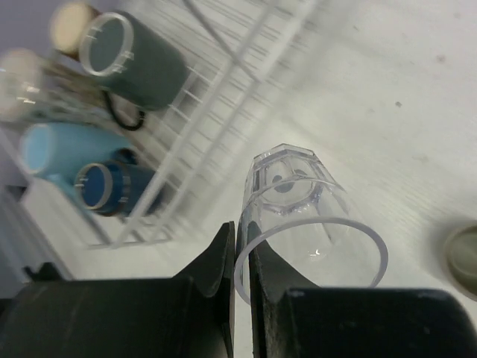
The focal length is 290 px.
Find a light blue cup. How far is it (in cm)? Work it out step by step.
Position in the image: (55, 149)
Edges: (50, 181), (86, 126)
Size in pixels = √((86 − 50)² + (181 − 126)²) = 66 px
Real size ≈ 7.4 cm
Distance from the camera = focal length × real size ÷ size in pixels = 290 × 7.4 ÷ 66 = 32.5 cm
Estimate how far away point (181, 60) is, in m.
0.36
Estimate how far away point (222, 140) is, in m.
0.39
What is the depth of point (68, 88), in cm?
34.0
